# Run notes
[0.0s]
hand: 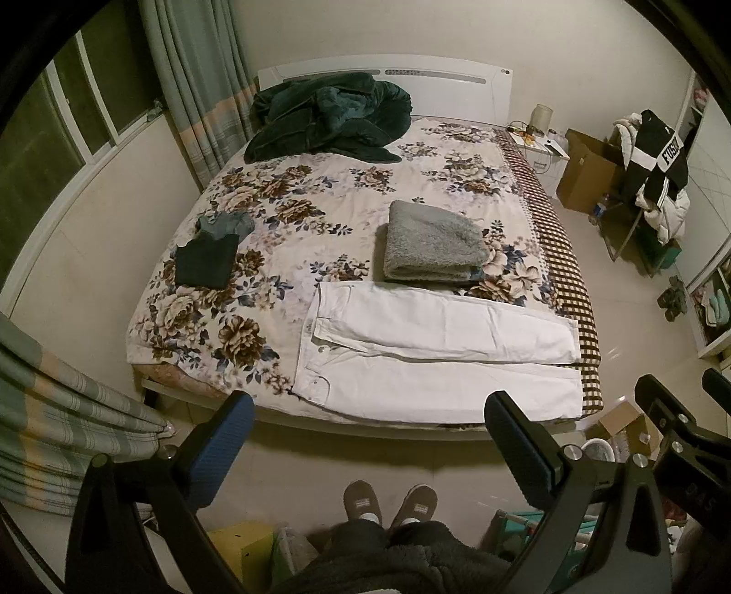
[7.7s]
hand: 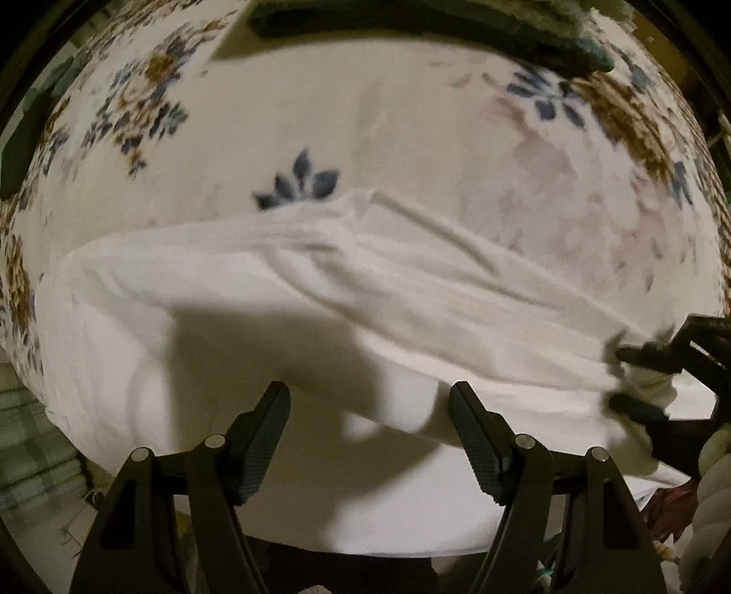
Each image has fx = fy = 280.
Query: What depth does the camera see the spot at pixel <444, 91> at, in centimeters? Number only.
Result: 12.1
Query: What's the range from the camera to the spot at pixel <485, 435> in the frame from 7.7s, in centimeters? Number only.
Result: 7.7
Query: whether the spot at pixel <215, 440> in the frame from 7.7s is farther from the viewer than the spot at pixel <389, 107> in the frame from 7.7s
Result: No
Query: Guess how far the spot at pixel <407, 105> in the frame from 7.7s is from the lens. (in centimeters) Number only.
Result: 12.2
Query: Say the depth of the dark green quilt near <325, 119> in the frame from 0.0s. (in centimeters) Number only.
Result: 119.7
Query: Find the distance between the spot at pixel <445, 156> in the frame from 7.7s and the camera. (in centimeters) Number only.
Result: 11.9
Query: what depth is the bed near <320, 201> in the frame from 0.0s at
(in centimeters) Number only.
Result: 111.5
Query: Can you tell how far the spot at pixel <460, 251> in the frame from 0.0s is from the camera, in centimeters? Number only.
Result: 78.1
